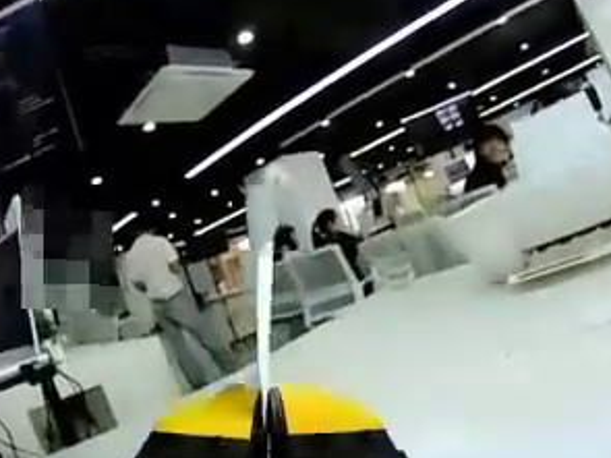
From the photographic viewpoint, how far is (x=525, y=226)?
0.69 meters

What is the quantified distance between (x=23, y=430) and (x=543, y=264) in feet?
6.27

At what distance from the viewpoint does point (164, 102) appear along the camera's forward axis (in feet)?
11.00

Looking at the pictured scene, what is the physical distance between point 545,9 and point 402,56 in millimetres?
2115

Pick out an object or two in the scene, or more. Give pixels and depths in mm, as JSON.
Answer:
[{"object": "white printer", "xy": [576, 231], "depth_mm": 656}]

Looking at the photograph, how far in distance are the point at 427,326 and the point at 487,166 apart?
198.9 centimetres

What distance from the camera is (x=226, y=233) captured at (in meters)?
5.19

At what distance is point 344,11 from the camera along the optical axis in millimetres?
3554

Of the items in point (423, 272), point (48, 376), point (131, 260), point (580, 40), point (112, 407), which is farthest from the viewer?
point (580, 40)

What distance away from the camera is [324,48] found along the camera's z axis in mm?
4120

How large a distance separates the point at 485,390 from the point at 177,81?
10.677ft

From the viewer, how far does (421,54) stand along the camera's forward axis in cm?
494.2

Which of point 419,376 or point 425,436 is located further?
point 419,376

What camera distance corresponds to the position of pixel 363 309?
1.03 m

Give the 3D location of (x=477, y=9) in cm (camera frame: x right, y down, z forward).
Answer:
(202.4, -244.2, 425.7)

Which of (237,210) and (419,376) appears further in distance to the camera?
(237,210)

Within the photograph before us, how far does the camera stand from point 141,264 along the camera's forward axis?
365.4 cm

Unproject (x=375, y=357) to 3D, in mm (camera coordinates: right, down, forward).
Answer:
(104, 188, 615)
